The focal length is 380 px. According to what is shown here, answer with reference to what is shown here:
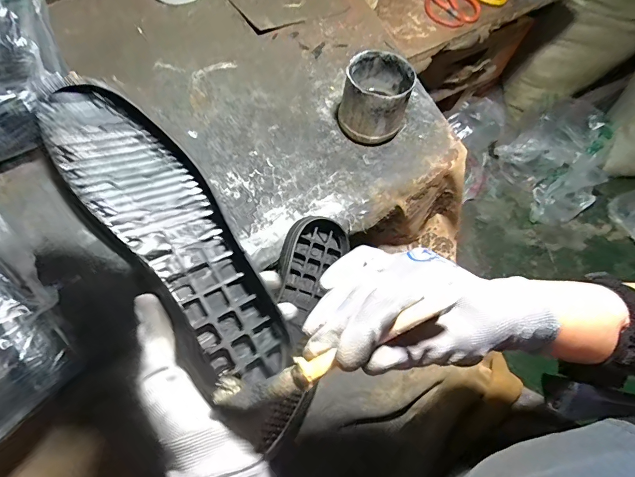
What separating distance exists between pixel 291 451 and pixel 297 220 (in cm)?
26.9

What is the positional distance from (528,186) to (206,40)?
3.489 feet

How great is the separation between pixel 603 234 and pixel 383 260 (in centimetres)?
123.1

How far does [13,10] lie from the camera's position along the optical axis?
0.383 meters

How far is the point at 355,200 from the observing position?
0.497 metres

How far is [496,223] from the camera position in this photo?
1178mm

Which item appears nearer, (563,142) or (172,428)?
(172,428)

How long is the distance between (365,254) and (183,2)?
637 millimetres

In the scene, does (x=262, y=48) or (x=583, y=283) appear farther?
(x=262, y=48)

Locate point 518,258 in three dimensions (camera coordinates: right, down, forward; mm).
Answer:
(613, 63, 1164)

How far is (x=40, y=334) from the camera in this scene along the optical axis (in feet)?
1.083

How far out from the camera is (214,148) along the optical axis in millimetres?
530

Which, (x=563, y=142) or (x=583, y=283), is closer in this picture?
(x=583, y=283)

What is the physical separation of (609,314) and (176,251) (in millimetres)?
320

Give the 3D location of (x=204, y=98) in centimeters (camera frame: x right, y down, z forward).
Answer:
(-16.9, -20.9, 56.9)

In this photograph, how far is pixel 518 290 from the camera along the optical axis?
28.4cm

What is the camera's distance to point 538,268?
3.832ft

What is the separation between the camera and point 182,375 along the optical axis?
255mm

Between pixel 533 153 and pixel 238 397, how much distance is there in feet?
4.158

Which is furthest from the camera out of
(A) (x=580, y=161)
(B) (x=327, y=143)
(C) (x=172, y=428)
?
(A) (x=580, y=161)

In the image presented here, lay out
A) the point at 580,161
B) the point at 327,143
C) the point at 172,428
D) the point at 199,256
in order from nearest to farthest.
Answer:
the point at 172,428, the point at 199,256, the point at 327,143, the point at 580,161

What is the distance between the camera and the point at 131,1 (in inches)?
26.26

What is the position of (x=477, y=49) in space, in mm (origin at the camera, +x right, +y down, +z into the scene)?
(433, -510, 1030)
